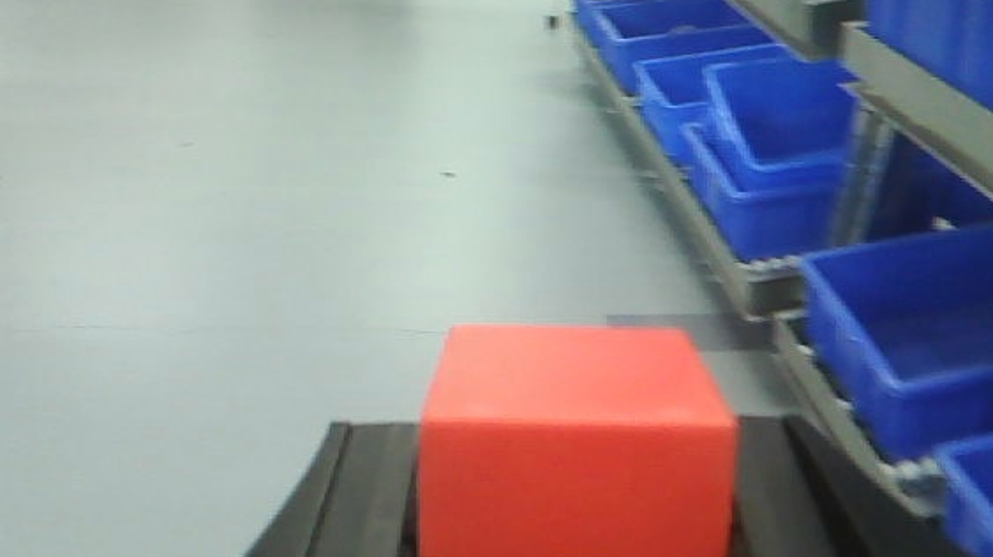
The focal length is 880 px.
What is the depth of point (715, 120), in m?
1.872
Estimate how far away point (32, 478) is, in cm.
137.6
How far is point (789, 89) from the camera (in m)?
1.907
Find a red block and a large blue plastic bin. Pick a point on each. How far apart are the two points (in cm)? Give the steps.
Red block: at (577, 452), depth ≈ 9.4 cm
Large blue plastic bin: at (955, 334), depth ≈ 134.8 cm
Difference in the image plane ≈ 60.6 cm
Depth difference = 134.8 - 9.4 = 125.4 cm
Distance = √(difference in the image plane² + depth difference²) = √(60.6² + 125.4²) = 139.3 cm
